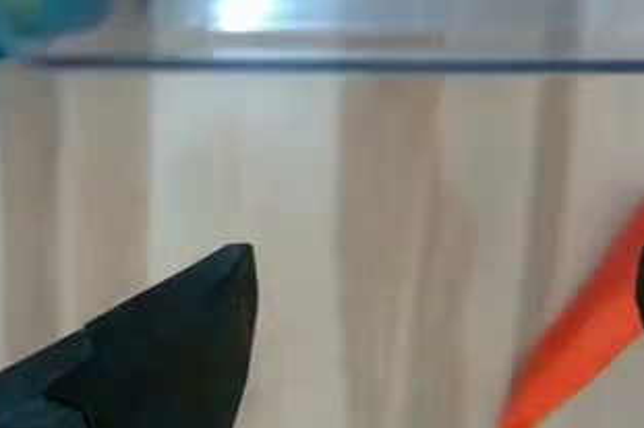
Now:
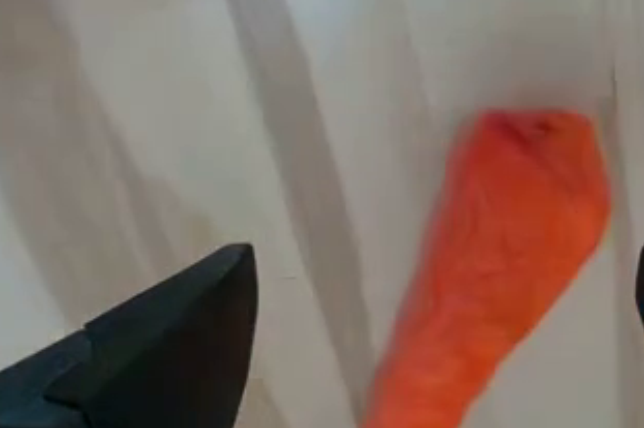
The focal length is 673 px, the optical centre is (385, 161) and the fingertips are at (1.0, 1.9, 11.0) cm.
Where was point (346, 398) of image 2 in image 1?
[511, 360]
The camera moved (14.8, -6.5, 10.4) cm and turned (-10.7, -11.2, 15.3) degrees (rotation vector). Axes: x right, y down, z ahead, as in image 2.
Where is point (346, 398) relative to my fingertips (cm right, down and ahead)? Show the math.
In image 1: (511, 360)
Lens distortion: small
Without the rotation = (511, 360) rotated by (10.7, 11.2, -15.3) degrees = (680, 180)
Shift in x = 680 - 346 = 334 px
Pixels from centre = 680 - 385 = 295 px
Depth = (focal length * move right - pixels from centre * move ahead) / shift = (673 * 14.8 - 295 * 10.4) / 334 = (9960.4 - 3068) / 334 = 6892.4 / 334 = 20.6 cm
Right of the camera = (x - centre x) * depth / focal length = (346 - 385) * 20.6 / 673 = -1.2 cm
Down from the camera = (y - centre y) * depth / focal length = (398 - 161) * 20.6 / 673 = 7.3 cm
From the fingertips = (right, down, depth) - fingertips = (-1.2, 7.3, 20.6) - (1.0, 1.9, 11.0) = (-2.2, 5.4, 9.6) cm
Between the fingers? no
